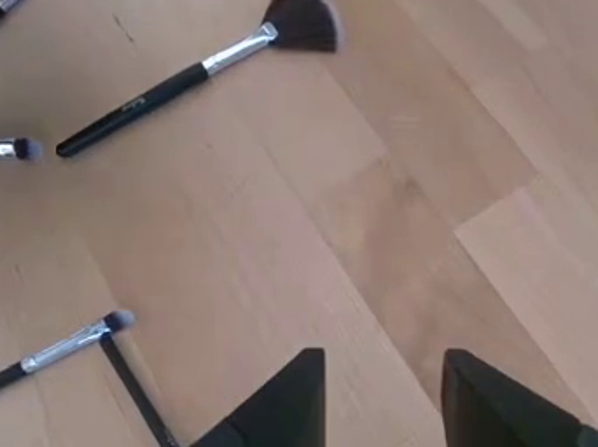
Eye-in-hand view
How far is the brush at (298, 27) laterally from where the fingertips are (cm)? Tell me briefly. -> Best guess: 2.8cm to the left.
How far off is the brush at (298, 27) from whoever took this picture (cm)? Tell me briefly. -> About 28.5cm from the camera.
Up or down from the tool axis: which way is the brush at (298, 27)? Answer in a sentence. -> It's up in the gripper's frame.
